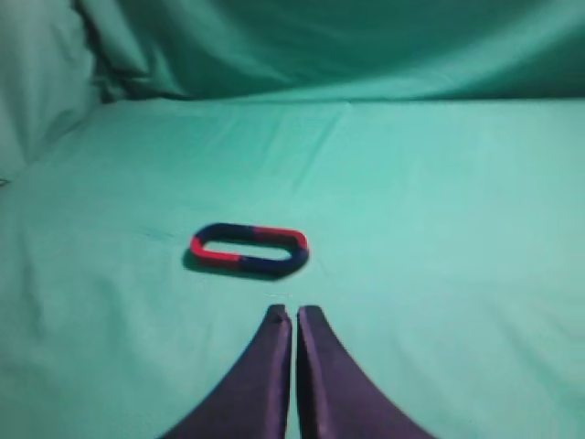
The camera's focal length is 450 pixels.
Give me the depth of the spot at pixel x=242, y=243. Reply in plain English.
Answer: From the lens, the spot at pixel x=242, y=243 is about 23.3 in away.
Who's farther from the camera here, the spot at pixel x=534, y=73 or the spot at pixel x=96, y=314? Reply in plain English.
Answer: Of the spot at pixel x=534, y=73 and the spot at pixel x=96, y=314, the camera is farther from the spot at pixel x=534, y=73.
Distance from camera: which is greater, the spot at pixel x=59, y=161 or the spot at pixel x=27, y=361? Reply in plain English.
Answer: Between the spot at pixel x=59, y=161 and the spot at pixel x=27, y=361, the more distant from the lens is the spot at pixel x=59, y=161.
